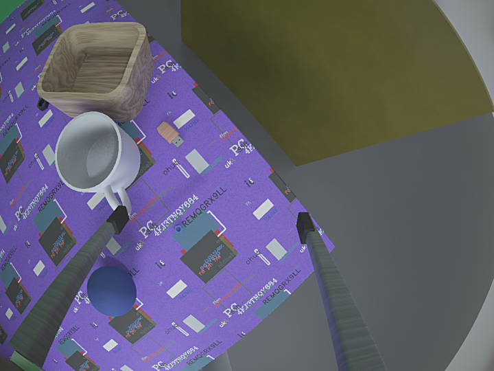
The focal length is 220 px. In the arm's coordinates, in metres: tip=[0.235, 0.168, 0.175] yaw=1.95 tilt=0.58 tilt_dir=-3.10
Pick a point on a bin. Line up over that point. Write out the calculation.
Bin: pixel (99, 70)
Where the gripper would land: (201, 205)
Offset right in the image ≈ -0.175 m
Offset up in the image ≈ 0.195 m
Image right, in the arm's axes = (cos(yaw), sin(yaw)) = (cos(1.95), sin(1.95)) = (-0.370, 0.929)
Image up, in the arm's axes = (-sin(yaw), cos(yaw)) = (-0.929, -0.370)
Move = offset right · image right + offset up · image up = -0.175 · (-0.370, 0.929) + 0.195 · (-0.929, -0.370) = (-0.116, -0.235) m
Goal = tip + move = (0.235, 0.168) + (-0.116, -0.235) = (0.119, -0.067) m
Length of the move = √((-0.116)² + (-0.235)²) = 0.262 m
Lined up before moving (within 0.02 m)? 0.262 ≥ 0.02, so no
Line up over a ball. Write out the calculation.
Ball: pixel (111, 290)
Where the gripper would land: (201, 205)
Offset right in the image ≈ -0.106 m
Offset up in the image ≈ -0.099 m
Image right, in the arm's axes = (cos(yaw), sin(yaw)) = (cos(1.95), sin(1.95)) = (-0.370, 0.929)
Image up, in the arm's axes = (-sin(yaw), cos(yaw)) = (-0.929, -0.370)
Move = offset right · image right + offset up · image up = -0.106 · (-0.370, 0.929) + (-0.099) · (-0.929, -0.370) = (0.131, -0.062) m
Goal = tip + move = (0.235, 0.168) + (0.131, -0.062) = (0.366, 0.106) m
Length of the move = √(0.131² + (-0.062)²) = 0.145 m
Lined up before moving (within 0.02 m)? 0.145 ≥ 0.02, so no
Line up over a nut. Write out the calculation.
Nut: pixel (175, 229)
Where the gripper would land: (201, 205)
Offset right in the image ≈ -0.033 m
Offset up in the image ≈ -0.032 m
Image right, in the arm's axes = (cos(yaw), sin(yaw)) = (cos(1.95), sin(1.95)) = (-0.370, 0.929)
Image up, in the arm's axes = (-sin(yaw), cos(yaw)) = (-0.929, -0.370)
Move = offset right · image right + offset up · image up = -0.033 · (-0.370, 0.929) + (-0.032) · (-0.929, -0.370) = (0.042, -0.019) m
Goal = tip + move = (0.235, 0.168) + (0.042, -0.019) = (0.277, 0.149) m
Length of the move = √(0.042² + (-0.019)²) = 0.046 m
Lined up before moving (within 0.02 m)? 0.046 ≥ 0.02, so no
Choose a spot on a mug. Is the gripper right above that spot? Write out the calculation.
Mug: pixel (97, 157)
Where the gripper would land: (201, 205)
Offset right in the image ≈ -0.149 m
Offset up in the image ≈ 0.058 m
Image right, in the arm's axes = (cos(yaw), sin(yaw)) = (cos(1.95), sin(1.95)) = (-0.370, 0.929)
Image up, in the arm's axes = (-sin(yaw), cos(yaw)) = (-0.929, -0.370)
Move = offset right · image right + offset up · image up = -0.149 · (-0.370, 0.929) + 0.058 · (-0.929, -0.370) = (0.001, -0.160) m
Goal = tip + move = (0.235, 0.168) + (0.001, -0.160) = (0.236, 0.008) m
Length of the move = √(0.001² + (-0.160)²) = 0.160 m
Lined up (within 0.02 m)? 0.160 ≥ 0.02, so no
